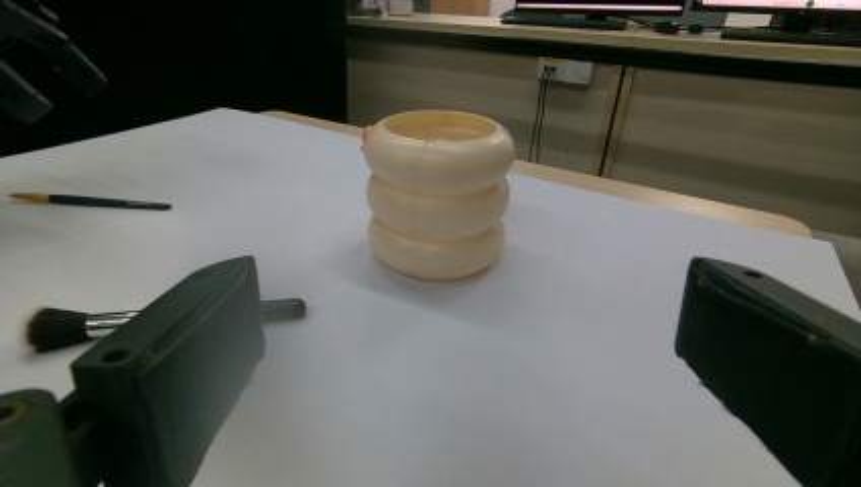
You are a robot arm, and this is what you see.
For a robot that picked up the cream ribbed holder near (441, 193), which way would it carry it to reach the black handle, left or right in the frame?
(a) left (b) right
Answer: a
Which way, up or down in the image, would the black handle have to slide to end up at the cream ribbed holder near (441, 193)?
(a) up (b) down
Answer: a
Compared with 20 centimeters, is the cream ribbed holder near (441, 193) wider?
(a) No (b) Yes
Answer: a
